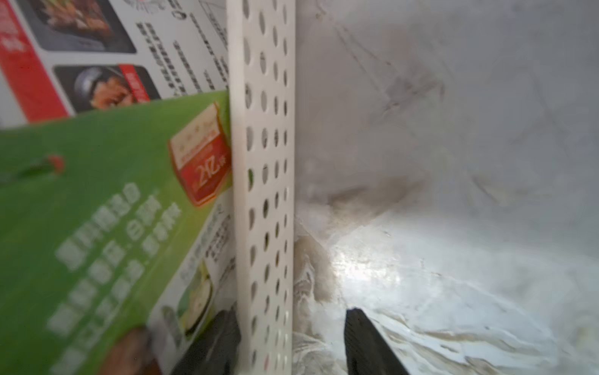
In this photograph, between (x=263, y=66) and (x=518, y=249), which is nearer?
(x=263, y=66)

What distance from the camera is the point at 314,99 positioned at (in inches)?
6.13

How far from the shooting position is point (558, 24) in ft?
0.384

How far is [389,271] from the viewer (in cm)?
16.0

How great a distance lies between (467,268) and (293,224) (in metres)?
0.102

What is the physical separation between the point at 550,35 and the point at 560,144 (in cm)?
4.7

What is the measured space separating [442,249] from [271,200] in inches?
4.01

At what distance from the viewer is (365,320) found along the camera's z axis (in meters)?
0.086

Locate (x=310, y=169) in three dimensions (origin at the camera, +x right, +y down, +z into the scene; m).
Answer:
(0.007, -0.011, 0.164)

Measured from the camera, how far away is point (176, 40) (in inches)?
3.48

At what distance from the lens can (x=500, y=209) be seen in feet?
0.448

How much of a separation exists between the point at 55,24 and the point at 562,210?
0.670 feet

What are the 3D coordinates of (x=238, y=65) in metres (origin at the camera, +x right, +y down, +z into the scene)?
(-0.021, -0.039, 0.084)

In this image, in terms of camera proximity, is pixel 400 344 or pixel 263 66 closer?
pixel 263 66

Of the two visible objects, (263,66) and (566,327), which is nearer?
(263,66)

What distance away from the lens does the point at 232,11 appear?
8.1 centimetres

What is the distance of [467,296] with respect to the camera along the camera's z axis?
0.149 metres
